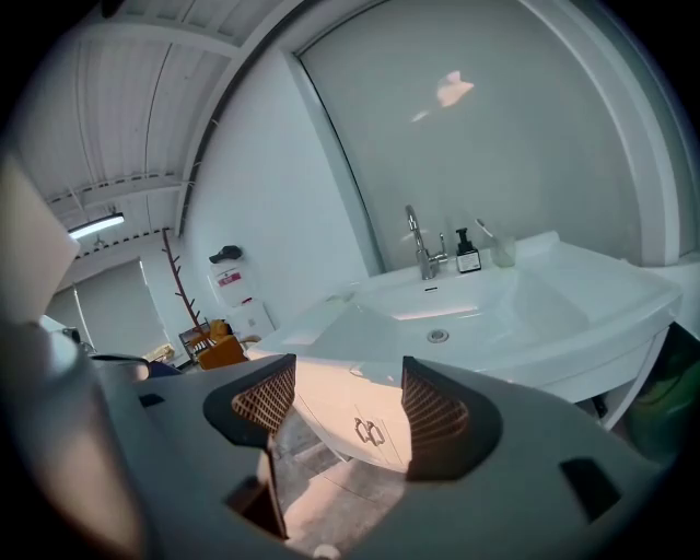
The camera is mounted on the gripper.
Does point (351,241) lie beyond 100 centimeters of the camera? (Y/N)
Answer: N
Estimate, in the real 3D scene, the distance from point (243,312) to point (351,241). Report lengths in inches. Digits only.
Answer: 43.6
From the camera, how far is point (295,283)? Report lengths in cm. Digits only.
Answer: 103.0
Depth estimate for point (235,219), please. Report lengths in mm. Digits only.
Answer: 1209
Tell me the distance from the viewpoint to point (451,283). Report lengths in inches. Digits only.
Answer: 19.7
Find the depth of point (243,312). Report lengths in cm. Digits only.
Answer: 121.4
